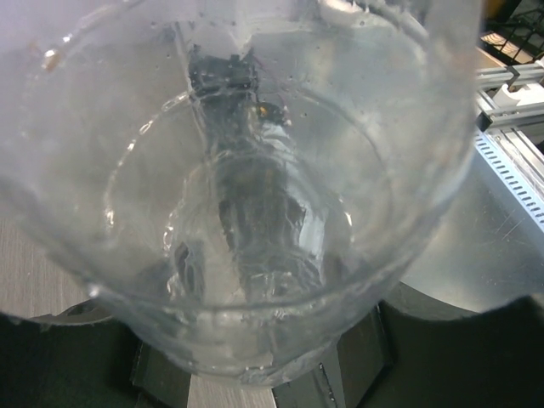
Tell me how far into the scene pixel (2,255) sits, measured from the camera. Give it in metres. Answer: 0.387 m
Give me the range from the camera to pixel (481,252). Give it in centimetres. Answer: 45.9 cm
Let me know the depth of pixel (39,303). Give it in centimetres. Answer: 36.5 cm
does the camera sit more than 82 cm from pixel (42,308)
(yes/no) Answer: no
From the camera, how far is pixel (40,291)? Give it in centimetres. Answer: 37.1 cm
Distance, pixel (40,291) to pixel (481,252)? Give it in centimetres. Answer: 55.9 cm
